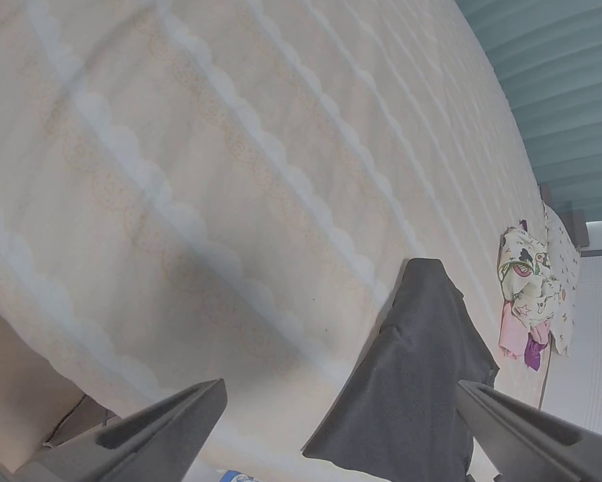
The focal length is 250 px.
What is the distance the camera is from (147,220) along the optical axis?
0.395 ft

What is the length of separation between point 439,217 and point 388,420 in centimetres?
23.1

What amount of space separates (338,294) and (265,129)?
0.412 ft

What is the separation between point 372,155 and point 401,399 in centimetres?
21.7

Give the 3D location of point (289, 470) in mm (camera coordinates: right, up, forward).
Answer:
(-15, -167, 141)

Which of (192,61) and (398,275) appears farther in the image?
(398,275)

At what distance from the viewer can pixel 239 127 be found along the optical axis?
0.15 m

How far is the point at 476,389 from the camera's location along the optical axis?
0.06 meters

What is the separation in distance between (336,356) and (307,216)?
103 mm

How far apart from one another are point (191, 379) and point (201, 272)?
0.06m

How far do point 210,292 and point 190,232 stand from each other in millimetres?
34

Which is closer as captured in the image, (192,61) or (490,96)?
(192,61)

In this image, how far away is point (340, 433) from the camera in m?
0.14

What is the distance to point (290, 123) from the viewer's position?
17.5 centimetres

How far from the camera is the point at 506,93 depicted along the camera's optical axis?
998 mm

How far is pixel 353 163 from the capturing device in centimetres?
20.4

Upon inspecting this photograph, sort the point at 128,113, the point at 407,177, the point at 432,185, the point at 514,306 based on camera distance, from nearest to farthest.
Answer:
the point at 128,113, the point at 407,177, the point at 432,185, the point at 514,306

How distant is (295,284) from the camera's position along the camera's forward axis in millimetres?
161

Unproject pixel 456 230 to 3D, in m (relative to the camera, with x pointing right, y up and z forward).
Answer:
(0.207, 0.018, 0.298)

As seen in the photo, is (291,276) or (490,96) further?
(490,96)

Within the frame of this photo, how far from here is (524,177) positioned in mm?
720

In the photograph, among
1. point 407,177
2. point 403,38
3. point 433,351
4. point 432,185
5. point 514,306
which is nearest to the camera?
point 433,351

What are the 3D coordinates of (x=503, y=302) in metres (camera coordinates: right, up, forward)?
(0.413, -0.120, 0.403)
